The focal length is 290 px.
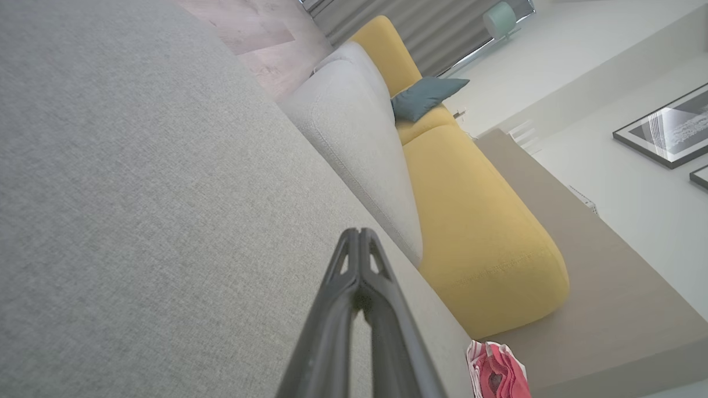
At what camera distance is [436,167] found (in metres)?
1.301

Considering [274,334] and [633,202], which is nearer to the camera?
[274,334]

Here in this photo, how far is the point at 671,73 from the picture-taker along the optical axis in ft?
5.308

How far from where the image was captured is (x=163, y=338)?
0.491ft

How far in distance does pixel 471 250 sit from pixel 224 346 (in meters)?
0.776

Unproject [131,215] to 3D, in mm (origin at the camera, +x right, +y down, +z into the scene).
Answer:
(-133, 10, 168)

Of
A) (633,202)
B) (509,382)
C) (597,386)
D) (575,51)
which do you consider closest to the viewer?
(509,382)

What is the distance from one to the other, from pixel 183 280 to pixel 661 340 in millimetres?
1047

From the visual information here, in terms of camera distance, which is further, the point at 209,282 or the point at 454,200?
the point at 454,200

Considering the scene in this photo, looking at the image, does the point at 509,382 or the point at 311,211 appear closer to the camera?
the point at 311,211

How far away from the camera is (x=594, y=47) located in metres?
1.826

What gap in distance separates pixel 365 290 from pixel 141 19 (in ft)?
1.161

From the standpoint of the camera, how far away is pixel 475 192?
1.012 meters

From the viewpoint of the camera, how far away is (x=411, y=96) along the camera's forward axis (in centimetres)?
195.0

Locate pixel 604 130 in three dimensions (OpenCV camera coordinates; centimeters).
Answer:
(147.6, -40.6, 162.4)

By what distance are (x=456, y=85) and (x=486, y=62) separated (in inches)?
54.60

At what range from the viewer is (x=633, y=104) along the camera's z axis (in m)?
1.623

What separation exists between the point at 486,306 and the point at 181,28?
2.979ft

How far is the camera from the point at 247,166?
0.910ft

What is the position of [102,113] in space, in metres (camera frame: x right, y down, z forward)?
(-0.166, -0.057, 0.185)

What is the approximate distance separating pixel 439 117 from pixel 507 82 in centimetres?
93.8

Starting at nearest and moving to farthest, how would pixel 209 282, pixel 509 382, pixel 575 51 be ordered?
pixel 209 282 < pixel 509 382 < pixel 575 51

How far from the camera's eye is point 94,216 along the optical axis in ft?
0.498
